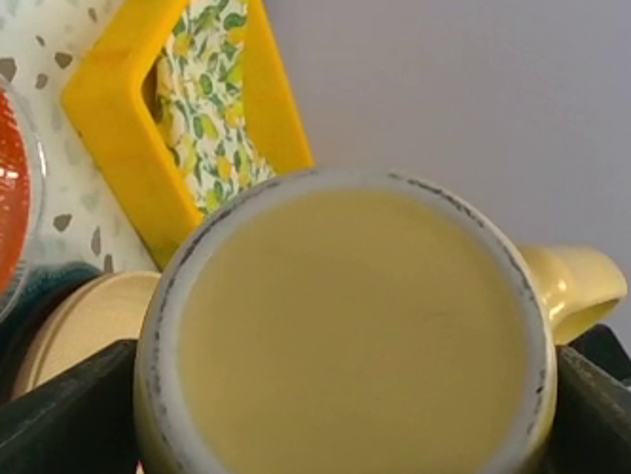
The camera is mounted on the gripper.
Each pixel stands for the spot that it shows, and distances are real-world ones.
- distance the point at (x=234, y=308) to the point at (x=487, y=146): 748 millimetres
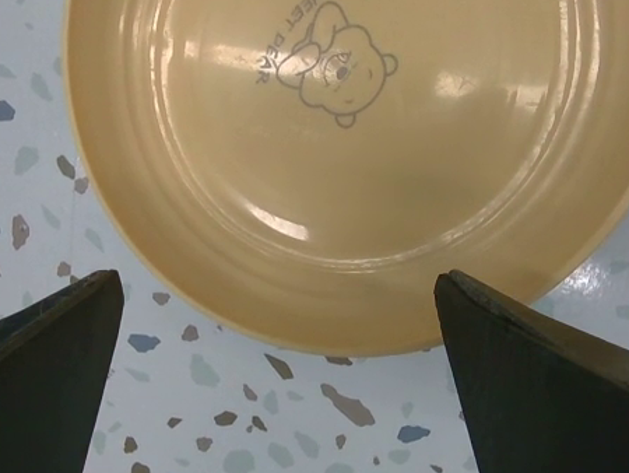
- distance the point at (x=38, y=95) to the point at (x=545, y=69): 238 millimetres
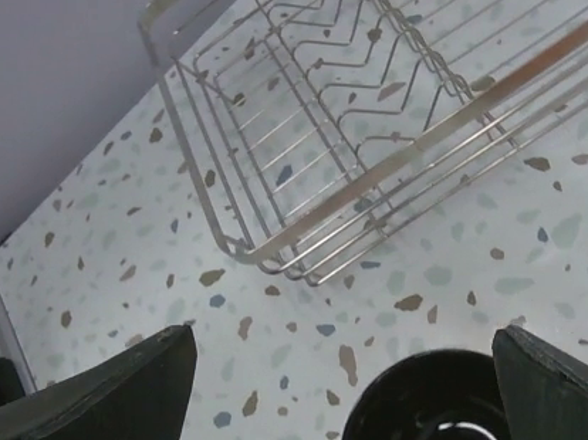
- distance the point at (x=16, y=135) to the point at (x=85, y=61): 112 millimetres
